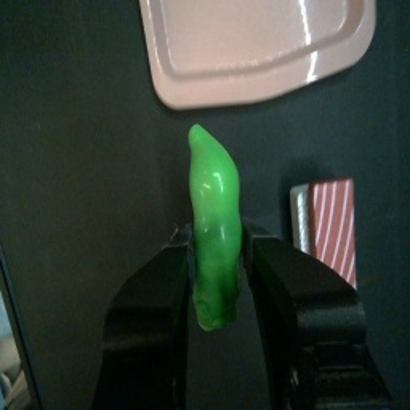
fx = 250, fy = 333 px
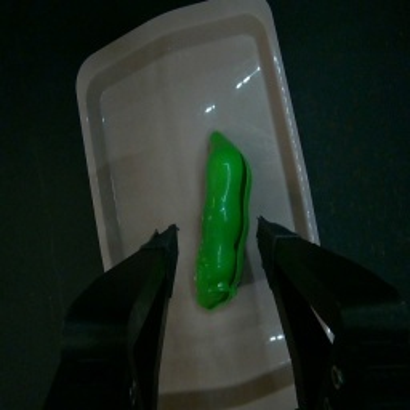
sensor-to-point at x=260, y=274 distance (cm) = 16.3
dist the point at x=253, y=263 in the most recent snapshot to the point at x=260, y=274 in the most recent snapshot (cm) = 0.7
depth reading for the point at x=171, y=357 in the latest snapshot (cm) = 16.5
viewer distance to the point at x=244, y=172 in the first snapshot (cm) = 18.0
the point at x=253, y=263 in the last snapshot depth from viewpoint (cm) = 16.3
